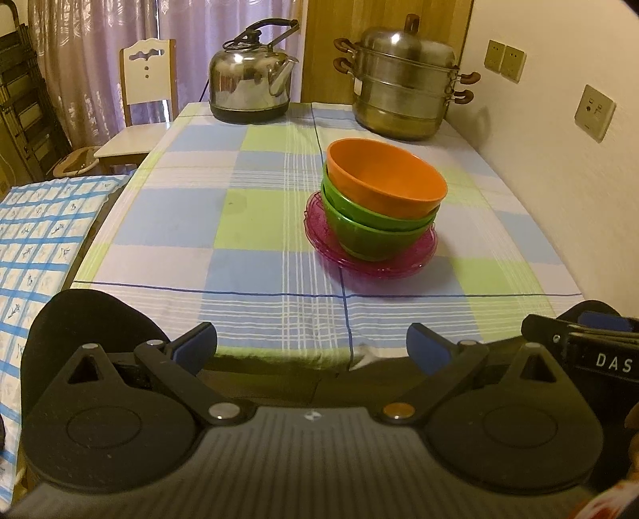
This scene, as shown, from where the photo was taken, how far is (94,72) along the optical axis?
126.9cm

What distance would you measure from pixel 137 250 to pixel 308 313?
0.270 meters

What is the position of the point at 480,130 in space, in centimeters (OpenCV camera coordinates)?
(50.0, -36.1, 72.9)

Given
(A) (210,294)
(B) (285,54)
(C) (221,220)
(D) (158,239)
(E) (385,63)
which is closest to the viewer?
(A) (210,294)

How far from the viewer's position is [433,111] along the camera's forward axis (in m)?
0.654

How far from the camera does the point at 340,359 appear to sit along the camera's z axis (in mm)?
315

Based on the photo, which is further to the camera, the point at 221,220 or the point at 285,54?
the point at 285,54

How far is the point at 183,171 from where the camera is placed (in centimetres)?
54.3

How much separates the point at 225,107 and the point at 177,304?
570 mm

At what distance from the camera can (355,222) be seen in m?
0.321

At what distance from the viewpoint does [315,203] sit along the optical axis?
42.0cm

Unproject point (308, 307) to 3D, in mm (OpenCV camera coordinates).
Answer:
(-4, 66, 356)

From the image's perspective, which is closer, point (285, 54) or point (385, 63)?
point (385, 63)

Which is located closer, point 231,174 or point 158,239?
point 158,239

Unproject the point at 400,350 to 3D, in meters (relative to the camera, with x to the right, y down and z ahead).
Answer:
(0.103, 0.114, 0.321)

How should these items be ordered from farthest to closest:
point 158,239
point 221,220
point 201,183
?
point 201,183
point 221,220
point 158,239

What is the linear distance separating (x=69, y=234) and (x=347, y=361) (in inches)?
38.85

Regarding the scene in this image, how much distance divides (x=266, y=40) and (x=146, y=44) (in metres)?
0.714

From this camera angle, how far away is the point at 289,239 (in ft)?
1.430

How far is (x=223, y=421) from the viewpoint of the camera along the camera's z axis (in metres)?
0.056

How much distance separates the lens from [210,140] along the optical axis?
0.640 metres

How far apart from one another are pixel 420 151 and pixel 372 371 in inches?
22.36

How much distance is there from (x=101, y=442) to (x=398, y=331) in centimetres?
33.6
